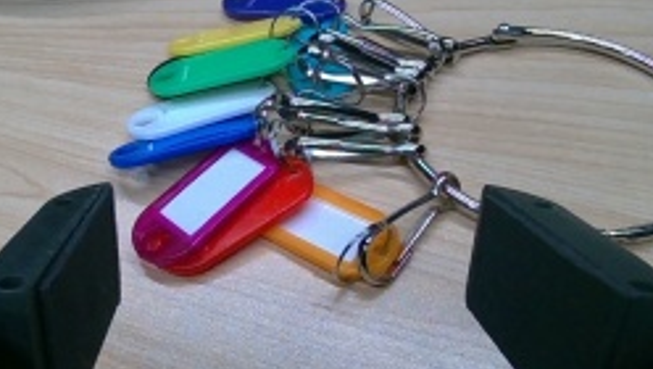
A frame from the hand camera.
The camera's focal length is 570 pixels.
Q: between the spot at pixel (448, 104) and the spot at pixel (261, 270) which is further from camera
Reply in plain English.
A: Checking the spot at pixel (448, 104) against the spot at pixel (261, 270), the farther from the camera turns out to be the spot at pixel (448, 104).
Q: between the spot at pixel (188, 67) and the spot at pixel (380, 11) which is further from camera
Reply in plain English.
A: Checking the spot at pixel (188, 67) against the spot at pixel (380, 11), the farther from the camera turns out to be the spot at pixel (380, 11).
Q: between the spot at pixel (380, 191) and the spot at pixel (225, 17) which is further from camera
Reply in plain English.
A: Checking the spot at pixel (380, 191) against the spot at pixel (225, 17), the farther from the camera turns out to be the spot at pixel (225, 17).
